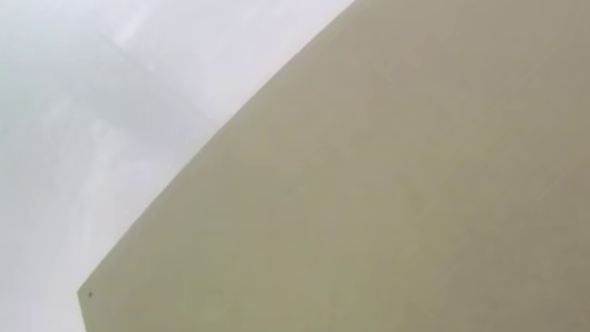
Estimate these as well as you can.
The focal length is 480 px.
- Measured from the camera, is the spot at pixel column 433, row 97 farther than the spot at pixel column 29, row 211? Return a boolean.
- False
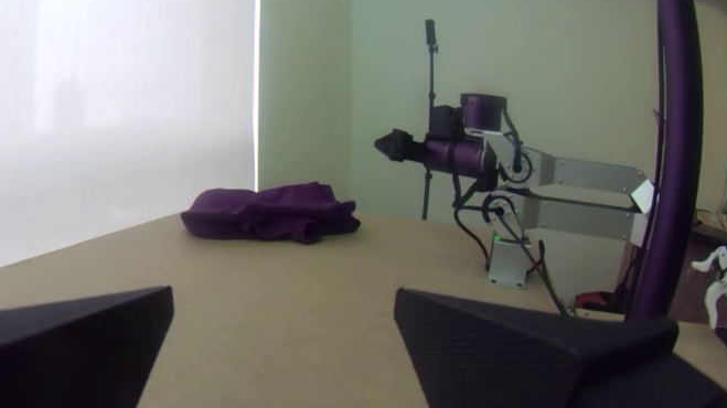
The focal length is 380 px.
- Measured from the camera, is the spot at pixel column 46, row 97 farther than the spot at pixel column 391, row 83? Return a boolean.
- False
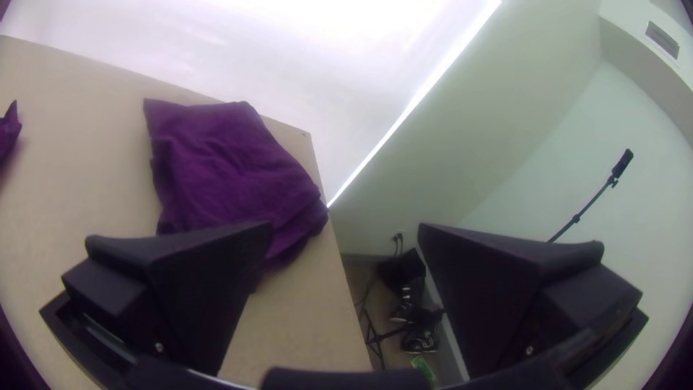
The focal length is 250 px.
- Measured from the camera, is the spot at pixel column 167, row 141 farther than the spot at pixel column 415, row 307? Return a boolean.
- False
